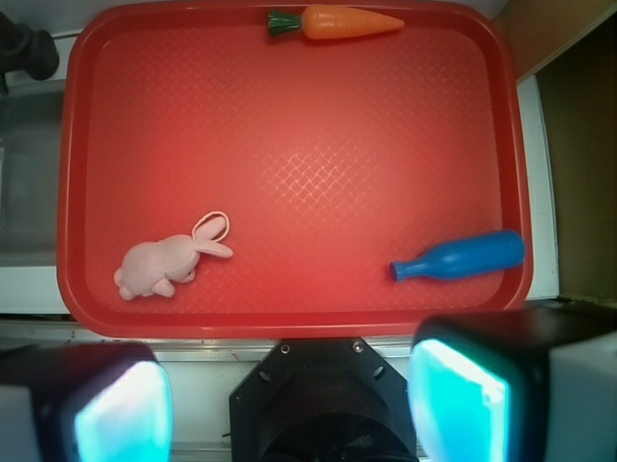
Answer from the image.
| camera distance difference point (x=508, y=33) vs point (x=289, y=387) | 6.2 cm |
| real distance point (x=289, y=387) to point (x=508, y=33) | 36.2 cm |
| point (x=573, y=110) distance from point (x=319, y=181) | 24.0 cm |
